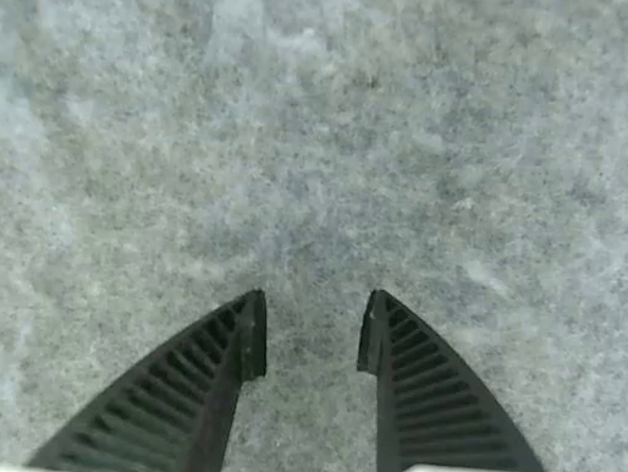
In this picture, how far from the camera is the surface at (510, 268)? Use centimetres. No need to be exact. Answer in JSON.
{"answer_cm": 15}
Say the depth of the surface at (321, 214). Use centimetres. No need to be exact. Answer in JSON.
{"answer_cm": 13}
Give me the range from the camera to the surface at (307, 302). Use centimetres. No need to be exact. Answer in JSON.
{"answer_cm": 13}
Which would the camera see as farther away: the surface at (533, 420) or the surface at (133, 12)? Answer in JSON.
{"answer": "surface at (533, 420)"}
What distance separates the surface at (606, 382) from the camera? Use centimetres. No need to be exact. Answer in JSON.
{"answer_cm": 15}
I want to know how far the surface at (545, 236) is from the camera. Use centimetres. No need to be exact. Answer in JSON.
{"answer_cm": 15}
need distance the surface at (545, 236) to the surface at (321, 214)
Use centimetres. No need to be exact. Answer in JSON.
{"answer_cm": 6}
